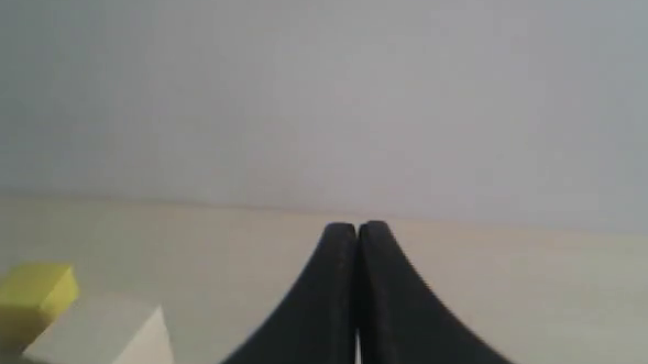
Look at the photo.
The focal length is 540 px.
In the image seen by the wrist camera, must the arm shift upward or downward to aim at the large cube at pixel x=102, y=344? down
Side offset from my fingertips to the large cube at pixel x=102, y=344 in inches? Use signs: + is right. -7.9
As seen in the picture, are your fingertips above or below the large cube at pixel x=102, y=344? above
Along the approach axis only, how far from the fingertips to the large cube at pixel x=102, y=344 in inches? 9.9
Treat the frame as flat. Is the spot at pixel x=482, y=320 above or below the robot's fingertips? below
